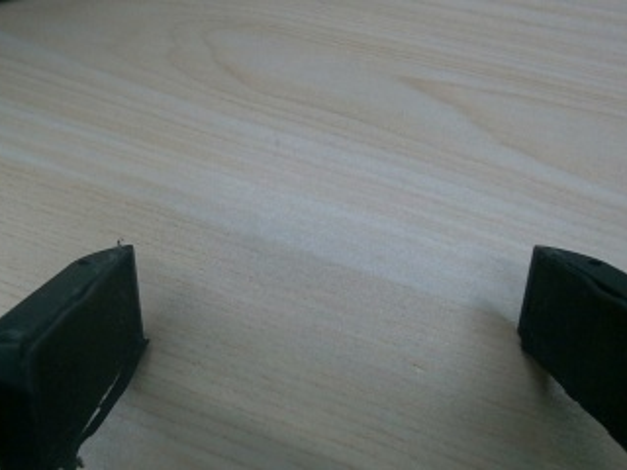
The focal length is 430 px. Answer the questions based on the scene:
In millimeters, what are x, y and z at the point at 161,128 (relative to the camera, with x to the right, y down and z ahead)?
(-46, -32, 127)

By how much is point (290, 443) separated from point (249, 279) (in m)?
0.038

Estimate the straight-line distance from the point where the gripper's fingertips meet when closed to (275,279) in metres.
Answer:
0.015

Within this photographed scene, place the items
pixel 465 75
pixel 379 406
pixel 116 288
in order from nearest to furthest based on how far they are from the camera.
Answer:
pixel 116 288 < pixel 379 406 < pixel 465 75

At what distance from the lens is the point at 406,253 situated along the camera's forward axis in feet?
0.361

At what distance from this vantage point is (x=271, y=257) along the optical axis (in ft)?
0.354

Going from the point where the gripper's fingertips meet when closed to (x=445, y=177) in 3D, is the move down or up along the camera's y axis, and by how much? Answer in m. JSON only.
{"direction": "up", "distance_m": 0.023}

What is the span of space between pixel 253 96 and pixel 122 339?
88 mm

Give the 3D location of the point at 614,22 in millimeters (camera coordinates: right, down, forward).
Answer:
(107, -76, 156)

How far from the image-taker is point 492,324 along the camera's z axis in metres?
0.102

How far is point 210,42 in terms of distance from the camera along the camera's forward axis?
0.478 ft

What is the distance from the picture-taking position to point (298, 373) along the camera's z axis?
95mm

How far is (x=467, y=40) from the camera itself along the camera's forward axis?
0.491ft

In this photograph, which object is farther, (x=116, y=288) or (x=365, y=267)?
(x=365, y=267)

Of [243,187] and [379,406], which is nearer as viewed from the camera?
[379,406]

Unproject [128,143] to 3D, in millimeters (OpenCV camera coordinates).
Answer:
(-55, -27, 124)

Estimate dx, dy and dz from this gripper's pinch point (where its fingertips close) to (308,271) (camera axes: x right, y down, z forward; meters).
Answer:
(-0.004, 0.003, -0.006)

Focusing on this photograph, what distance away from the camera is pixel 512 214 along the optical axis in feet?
0.382

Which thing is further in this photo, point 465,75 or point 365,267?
point 465,75

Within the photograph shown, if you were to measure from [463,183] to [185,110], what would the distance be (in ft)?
0.281

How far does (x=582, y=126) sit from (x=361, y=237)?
8.0cm

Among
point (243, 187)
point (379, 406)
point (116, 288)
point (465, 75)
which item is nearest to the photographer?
point (116, 288)

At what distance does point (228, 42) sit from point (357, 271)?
94 millimetres

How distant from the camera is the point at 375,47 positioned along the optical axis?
0.480 ft

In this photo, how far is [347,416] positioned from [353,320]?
0.021m

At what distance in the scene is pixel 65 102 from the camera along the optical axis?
13.1 centimetres

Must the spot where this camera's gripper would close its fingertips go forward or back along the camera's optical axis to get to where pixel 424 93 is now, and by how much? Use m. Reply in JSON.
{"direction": "forward", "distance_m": 0.024}
